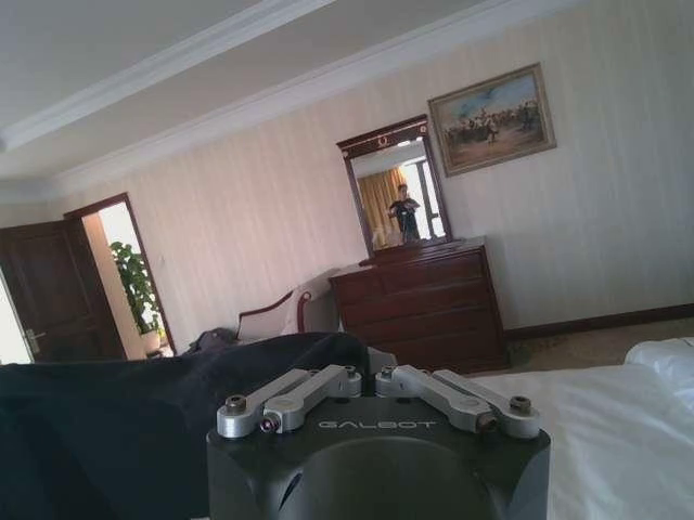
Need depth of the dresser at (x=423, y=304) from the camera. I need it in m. Its depth is about 3.06 metres.
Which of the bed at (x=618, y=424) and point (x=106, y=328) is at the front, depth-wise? It looks like the bed at (x=618, y=424) is nearer.
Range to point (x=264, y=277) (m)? The depth is 3.98 metres.
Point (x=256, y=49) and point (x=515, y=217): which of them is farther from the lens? Point (x=515, y=217).
